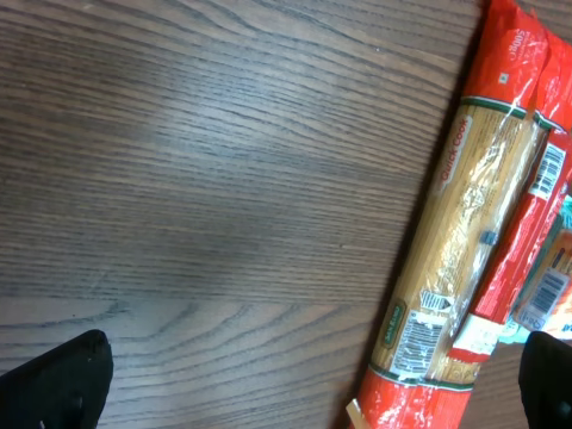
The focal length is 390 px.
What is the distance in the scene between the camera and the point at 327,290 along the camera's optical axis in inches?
9.67

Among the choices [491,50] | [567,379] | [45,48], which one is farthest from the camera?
[491,50]

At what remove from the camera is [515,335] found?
273 millimetres

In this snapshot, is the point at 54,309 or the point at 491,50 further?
the point at 491,50

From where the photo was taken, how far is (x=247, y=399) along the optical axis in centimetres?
24.6

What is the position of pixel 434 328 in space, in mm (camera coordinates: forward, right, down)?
(242, 95, 73)

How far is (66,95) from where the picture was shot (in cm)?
17.9

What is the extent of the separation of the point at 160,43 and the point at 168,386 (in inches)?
7.30

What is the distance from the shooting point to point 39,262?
19.2 centimetres

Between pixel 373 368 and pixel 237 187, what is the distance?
151 millimetres

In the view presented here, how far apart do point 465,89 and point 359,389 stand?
0.21m

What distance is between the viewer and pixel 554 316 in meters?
0.24

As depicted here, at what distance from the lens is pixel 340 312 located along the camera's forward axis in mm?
252

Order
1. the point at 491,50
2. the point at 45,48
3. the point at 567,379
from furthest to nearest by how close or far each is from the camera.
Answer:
the point at 491,50
the point at 45,48
the point at 567,379

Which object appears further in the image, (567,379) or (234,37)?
(234,37)

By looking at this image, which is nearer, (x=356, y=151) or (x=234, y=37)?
(x=234, y=37)

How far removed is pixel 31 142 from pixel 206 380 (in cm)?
15.8

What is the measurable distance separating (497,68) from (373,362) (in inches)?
7.89

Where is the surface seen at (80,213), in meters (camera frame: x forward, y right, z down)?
(0.192, -0.099, 0.000)

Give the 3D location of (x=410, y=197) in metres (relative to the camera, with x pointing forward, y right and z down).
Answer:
(0.248, 0.082, -0.011)

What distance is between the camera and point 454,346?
24.6cm

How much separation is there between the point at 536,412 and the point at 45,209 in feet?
0.67

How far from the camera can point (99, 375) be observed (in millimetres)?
92
